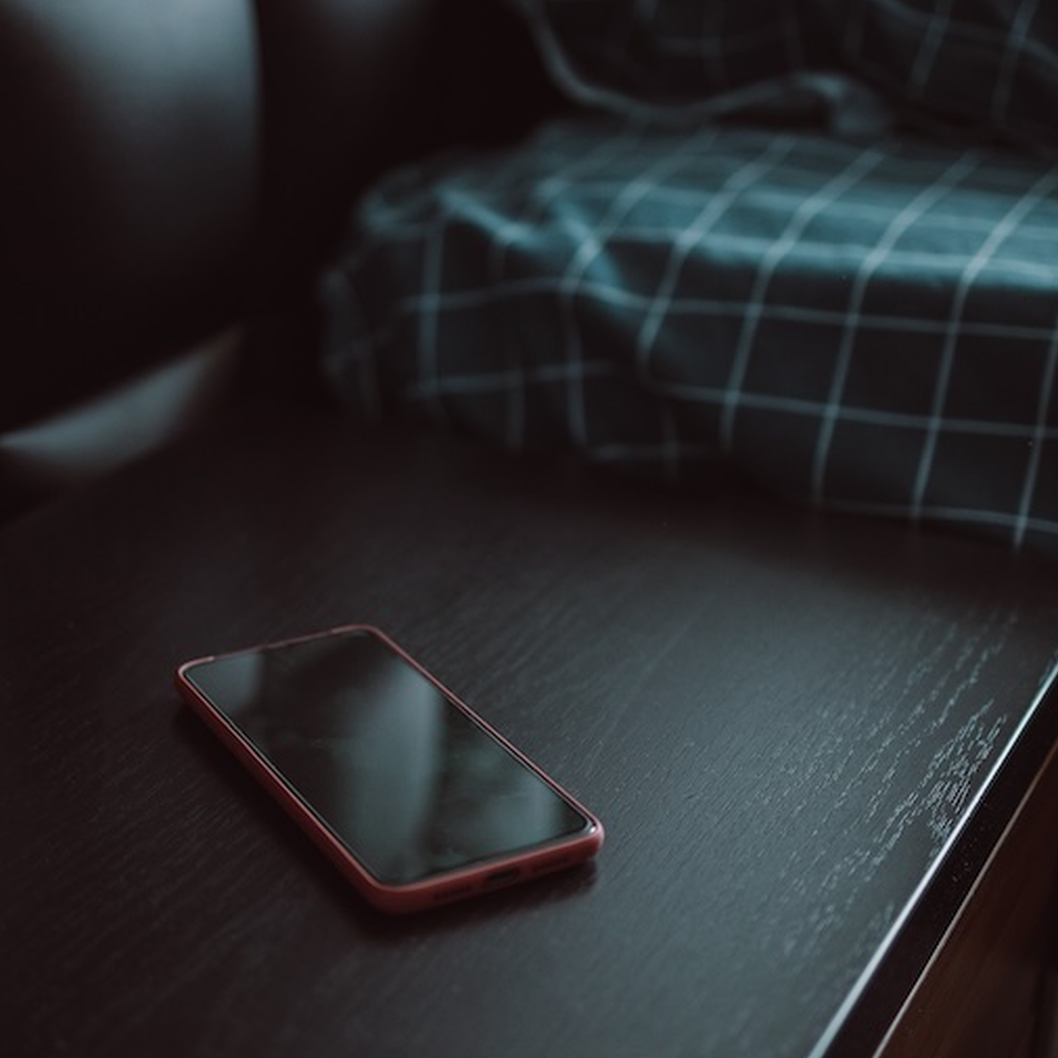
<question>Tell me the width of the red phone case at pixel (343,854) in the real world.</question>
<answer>Roughly 68 millimeters.</answer>
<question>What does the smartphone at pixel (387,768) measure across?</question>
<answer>Roughly 69 millimeters.</answer>
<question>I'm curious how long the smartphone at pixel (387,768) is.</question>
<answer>Roughly 141 millimeters.</answer>
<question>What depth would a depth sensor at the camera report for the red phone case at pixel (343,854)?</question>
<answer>Roughly 832 millimeters.</answer>
